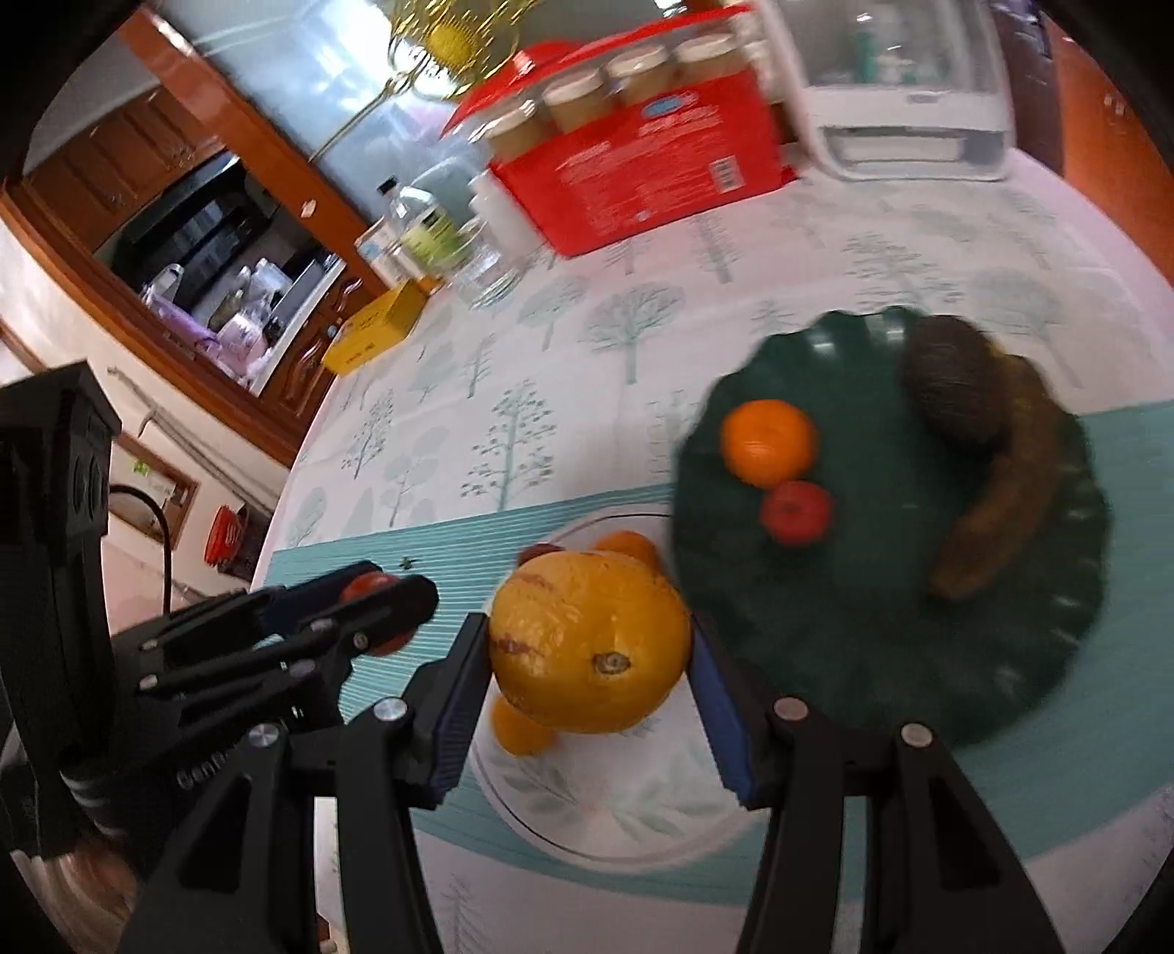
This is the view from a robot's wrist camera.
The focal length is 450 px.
| the large yellow citrus breadth | 51 millimetres |
| depth of the small red fruit | 184 millimetres |
